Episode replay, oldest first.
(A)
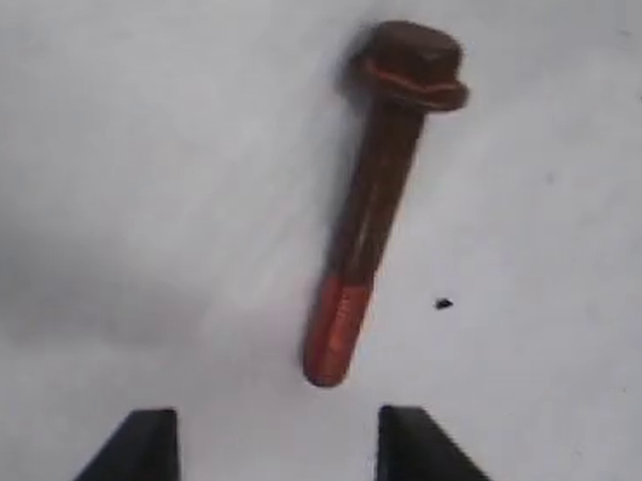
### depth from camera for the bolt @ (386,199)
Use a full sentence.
Relative to the camera, the bolt @ (386,199) sits at a depth of 14.7 cm.

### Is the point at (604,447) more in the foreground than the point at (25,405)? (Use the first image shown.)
nope

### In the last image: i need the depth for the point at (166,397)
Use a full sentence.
The estimated depth of the point at (166,397) from the camera is 15.1 cm.

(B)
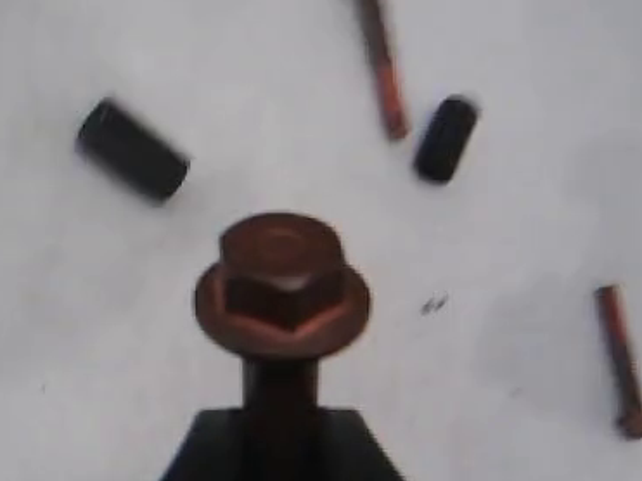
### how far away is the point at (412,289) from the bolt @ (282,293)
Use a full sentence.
Measured point to point, the bolt @ (282,293) and the point at (412,289) are 23.9 cm apart.

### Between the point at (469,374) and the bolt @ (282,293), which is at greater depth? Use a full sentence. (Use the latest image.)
Checking the point at (469,374) against the bolt @ (282,293), the farther from the camera turns out to be the point at (469,374).

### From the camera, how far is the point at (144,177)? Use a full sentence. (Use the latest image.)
The image puts the point at (144,177) at a depth of 24.2 cm.

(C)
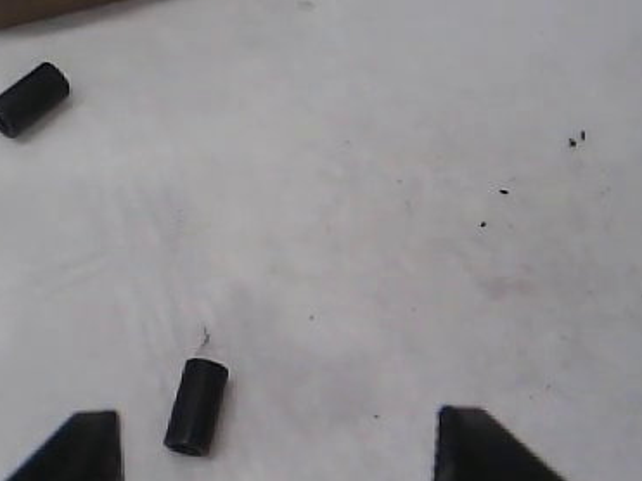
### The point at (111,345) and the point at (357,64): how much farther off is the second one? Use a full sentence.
Subtracting the depth of the point at (111,345) from that of the point at (357,64) gives 8.8 cm.

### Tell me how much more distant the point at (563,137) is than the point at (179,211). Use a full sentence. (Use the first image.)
The point at (563,137) is more remote from the camera than the point at (179,211) by 3.0 cm.

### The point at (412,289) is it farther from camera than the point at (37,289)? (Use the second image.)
yep

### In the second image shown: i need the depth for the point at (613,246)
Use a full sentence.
By my estimate, the point at (613,246) is 40.1 cm from the camera.

